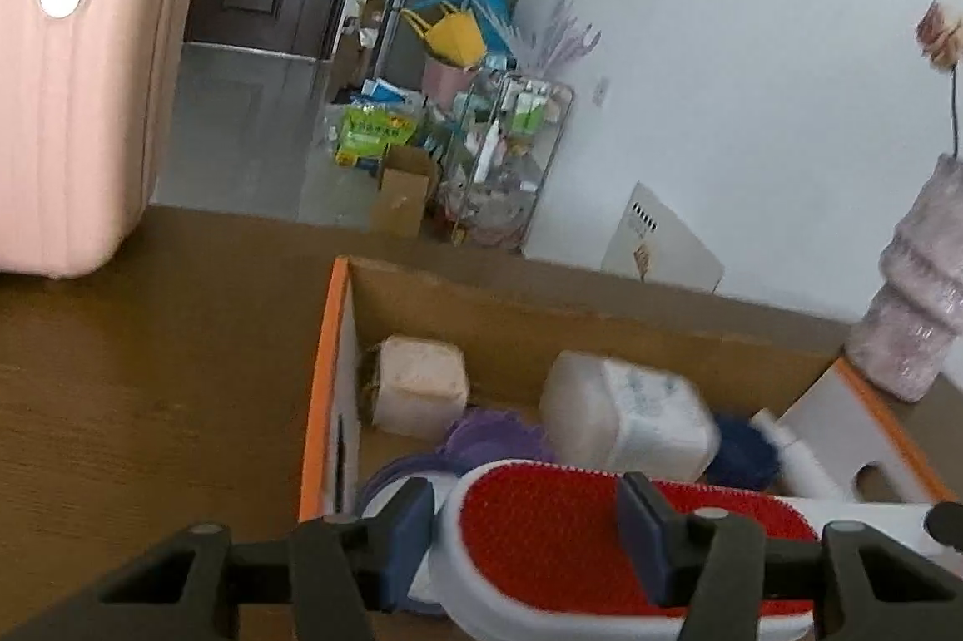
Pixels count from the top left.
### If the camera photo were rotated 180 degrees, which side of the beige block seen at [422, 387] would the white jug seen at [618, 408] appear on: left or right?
left

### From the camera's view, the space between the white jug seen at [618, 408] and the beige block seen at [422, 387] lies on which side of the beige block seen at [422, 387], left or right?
right

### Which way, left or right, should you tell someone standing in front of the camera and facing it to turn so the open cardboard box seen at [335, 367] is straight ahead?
right

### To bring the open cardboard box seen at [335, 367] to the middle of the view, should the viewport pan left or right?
left

